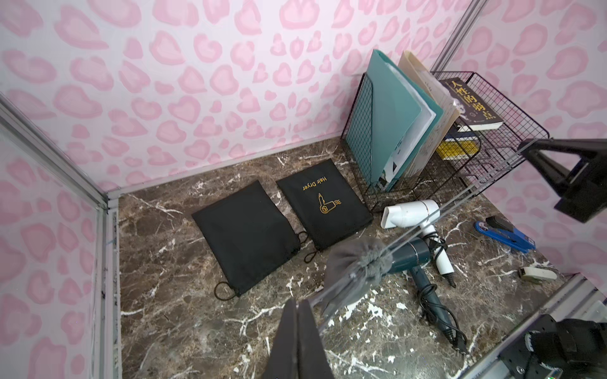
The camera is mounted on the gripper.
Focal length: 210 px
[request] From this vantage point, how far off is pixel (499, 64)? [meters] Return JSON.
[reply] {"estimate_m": 0.675}
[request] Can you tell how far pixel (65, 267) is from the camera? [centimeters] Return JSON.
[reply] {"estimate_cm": 45.4}
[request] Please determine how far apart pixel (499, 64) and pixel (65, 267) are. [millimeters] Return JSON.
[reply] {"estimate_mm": 1278}
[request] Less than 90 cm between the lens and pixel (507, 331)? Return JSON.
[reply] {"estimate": true}
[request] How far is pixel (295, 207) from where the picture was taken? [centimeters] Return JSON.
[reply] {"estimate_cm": 62.6}
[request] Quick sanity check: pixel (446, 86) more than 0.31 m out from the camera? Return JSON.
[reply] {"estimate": true}
